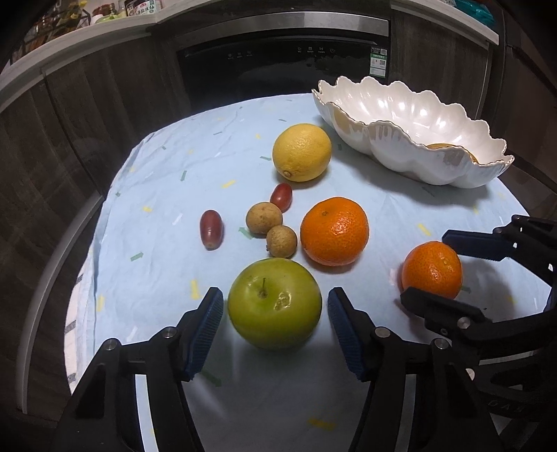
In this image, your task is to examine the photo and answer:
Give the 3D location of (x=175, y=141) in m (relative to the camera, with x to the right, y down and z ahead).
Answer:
(-0.163, -0.153, 0.294)

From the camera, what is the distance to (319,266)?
14.4 cm

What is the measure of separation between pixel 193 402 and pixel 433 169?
24.9 centimetres

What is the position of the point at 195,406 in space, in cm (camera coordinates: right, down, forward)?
(-4.7, 10.1, 8.9)

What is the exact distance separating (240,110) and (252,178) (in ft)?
0.751

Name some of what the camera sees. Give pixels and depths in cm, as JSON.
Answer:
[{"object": "built-in black appliance", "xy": [285, 63], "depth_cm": 42.1}, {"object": "lemon", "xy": [301, 151], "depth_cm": 17.0}, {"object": "green apple", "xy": [274, 303], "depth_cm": 9.0}]

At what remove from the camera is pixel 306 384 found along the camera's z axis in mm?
97

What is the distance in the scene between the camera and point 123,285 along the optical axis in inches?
5.60

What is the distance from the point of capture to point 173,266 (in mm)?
153

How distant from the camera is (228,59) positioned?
42.4cm

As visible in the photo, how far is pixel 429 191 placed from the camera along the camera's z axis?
183 millimetres

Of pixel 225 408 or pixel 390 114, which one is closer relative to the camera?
pixel 225 408

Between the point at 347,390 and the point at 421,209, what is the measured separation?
0.550ft

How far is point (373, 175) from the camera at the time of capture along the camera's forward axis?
8.03 inches

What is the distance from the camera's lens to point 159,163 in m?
0.253

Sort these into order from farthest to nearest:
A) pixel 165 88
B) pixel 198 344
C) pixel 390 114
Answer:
1. pixel 165 88
2. pixel 390 114
3. pixel 198 344

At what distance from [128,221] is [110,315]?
0.341 ft

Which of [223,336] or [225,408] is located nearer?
[225,408]
